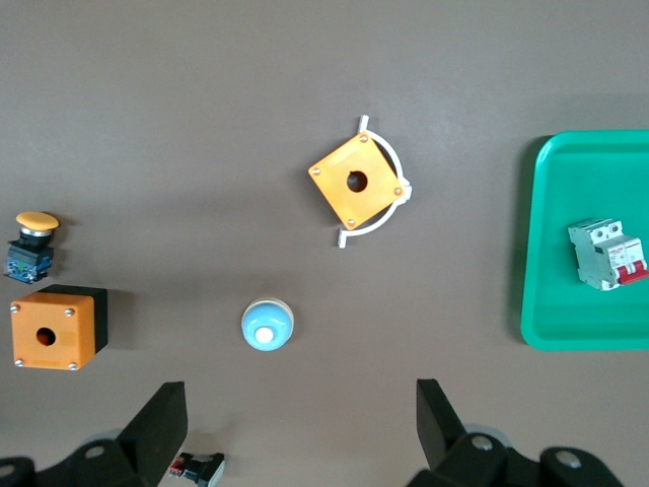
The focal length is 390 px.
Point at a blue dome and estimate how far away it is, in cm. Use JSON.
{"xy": [269, 323], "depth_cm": 46.2}
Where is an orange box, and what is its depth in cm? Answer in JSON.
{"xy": [355, 183], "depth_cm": 41.4}
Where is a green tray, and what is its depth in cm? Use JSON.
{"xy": [553, 325], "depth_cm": 50.0}
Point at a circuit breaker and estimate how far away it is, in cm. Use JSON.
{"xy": [607, 255], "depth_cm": 42.3}
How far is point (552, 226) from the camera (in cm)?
47.9
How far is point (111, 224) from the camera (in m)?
0.47
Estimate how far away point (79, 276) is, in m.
0.49
